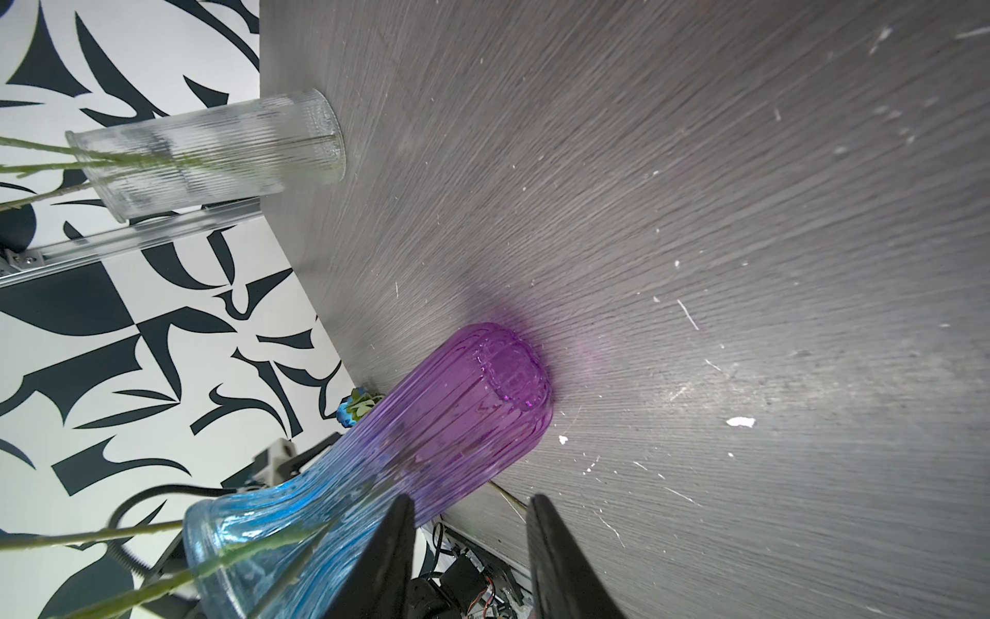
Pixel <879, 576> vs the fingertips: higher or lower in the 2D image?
lower
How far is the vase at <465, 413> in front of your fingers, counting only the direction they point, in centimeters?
12.2
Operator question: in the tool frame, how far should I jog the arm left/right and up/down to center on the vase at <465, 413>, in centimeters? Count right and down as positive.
(-0.3, 7.7)
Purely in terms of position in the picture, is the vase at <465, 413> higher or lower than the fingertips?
higher
